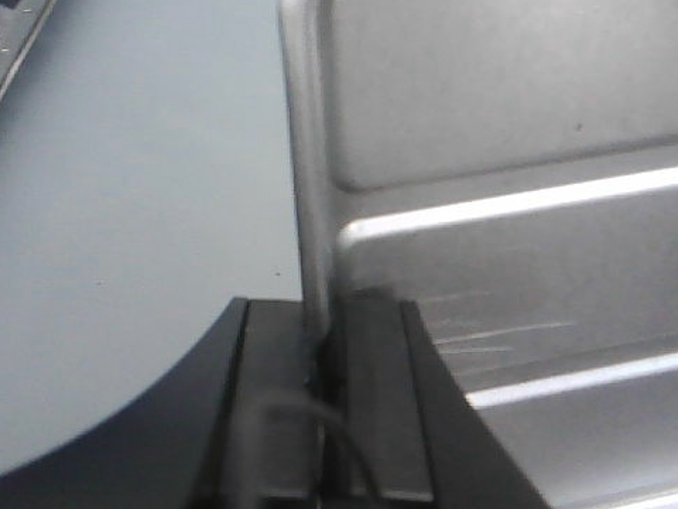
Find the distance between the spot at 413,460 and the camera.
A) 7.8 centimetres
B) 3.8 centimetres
A
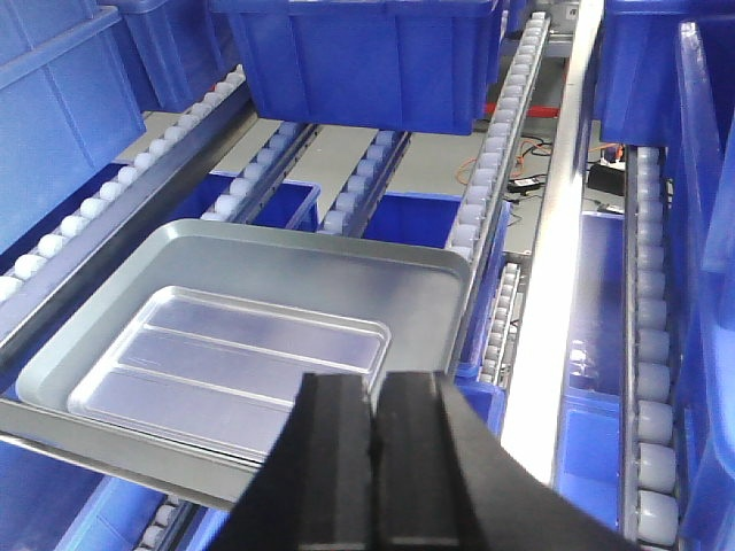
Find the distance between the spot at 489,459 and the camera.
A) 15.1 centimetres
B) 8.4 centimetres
B
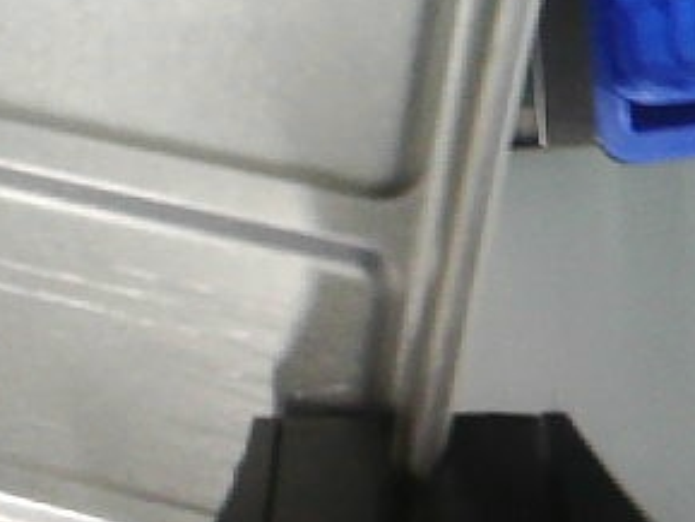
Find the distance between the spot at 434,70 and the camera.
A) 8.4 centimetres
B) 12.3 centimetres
B
